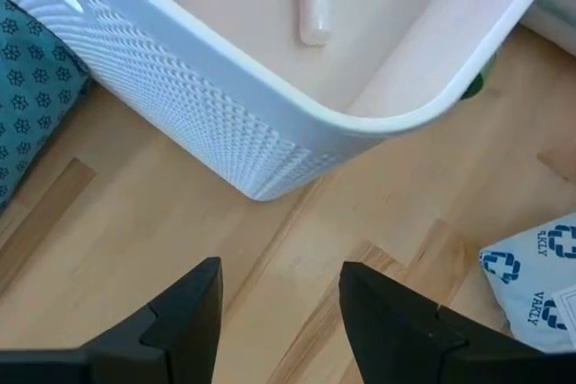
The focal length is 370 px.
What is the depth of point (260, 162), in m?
0.147
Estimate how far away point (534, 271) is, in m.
0.269
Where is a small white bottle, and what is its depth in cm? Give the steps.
Location: (317, 29)
Endpoints: (300, 23), (332, 23)
Span in the image = 332 - 300 = 32 px
Physical span: about 2.7 cm
Depth = focal length * physical span / span in the image = 370 * 2.7 / 32 = 31.2 cm
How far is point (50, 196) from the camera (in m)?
0.296
